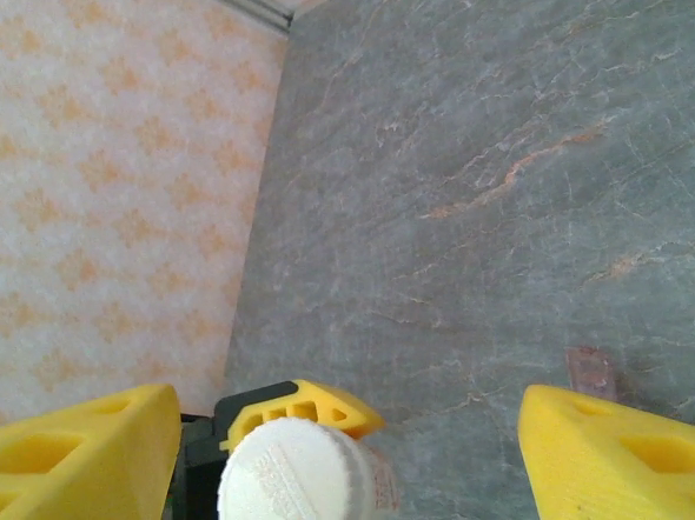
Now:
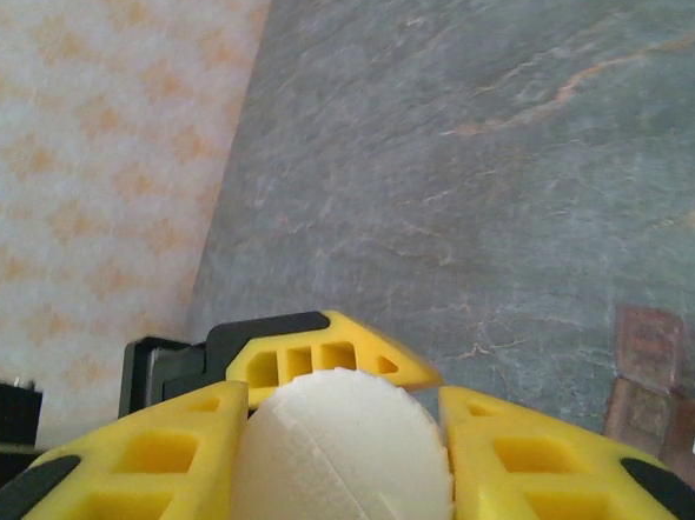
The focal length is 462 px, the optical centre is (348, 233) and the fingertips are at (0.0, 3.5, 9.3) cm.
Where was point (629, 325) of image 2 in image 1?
[573, 362]
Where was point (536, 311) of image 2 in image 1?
[512, 359]
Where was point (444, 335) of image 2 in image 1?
[443, 389]
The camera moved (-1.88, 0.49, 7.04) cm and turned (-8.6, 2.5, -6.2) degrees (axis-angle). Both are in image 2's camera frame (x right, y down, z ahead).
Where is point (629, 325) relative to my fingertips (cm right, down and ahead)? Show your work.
Same point in image 1: (573, 362)
Lens distortion: small
Without the rotation = (573, 362) rotated by (8.6, -2.5, 6.2) degrees = (531, 309)
Parallax in x = 531 - 629 = -98 px
Pixels from centre = 531 - 348 = 183 px
Depth = (focal length * move right - pixels from centre * move ahead) / parallax = (462 * (-1.88) - 183 * 7.04) / (-98) = (-868.56 - 1288.32) / (-98) = -2156.88 / (-98) = 22.0 cm
Right of the camera = (x - centre x) * depth / focal length = (629 - 348) * 22.0 / 462 = 13.4 cm
Down from the camera = (y - centre y) * depth / focal length = (325 - 233) * 22.0 / 462 = 4.4 cm
Offset = (right, down, depth) - fingertips = (13.4, 4.4, 22.0) - (0.0, 3.5, 9.3) = (13.4, 0.9, 12.7) cm
Between the fingers? no
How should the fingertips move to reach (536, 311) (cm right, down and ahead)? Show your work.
Same point in image 1: (512, 359)
Lens distortion: small
Without the rotation = (512, 359) rotated by (8.6, -2.5, 6.2) degrees = (475, 301)
Parallax in x = 475 - 536 = -61 px
Pixels from centre = 475 - 348 = 127 px
Depth = (focal length * move right - pixels from centre * move ahead) / parallax = (462 * (-1.88) - 127 * 7.04) / (-61) = (-868.56 - 894.08) / (-61) = -1762.64 / (-61) = 28.9 cm
Right of the camera = (x - centre x) * depth / focal length = (536 - 348) * 28.9 / 462 = 11.8 cm
Down from the camera = (y - centre y) * depth / focal length = (311 - 233) * 28.9 / 462 = 4.9 cm
Offset = (right, down, depth) - fingertips = (11.8, 4.9, 28.9) - (0.0, 3.5, 9.3) = (11.8, 1.4, 19.6) cm
Between the fingers? no
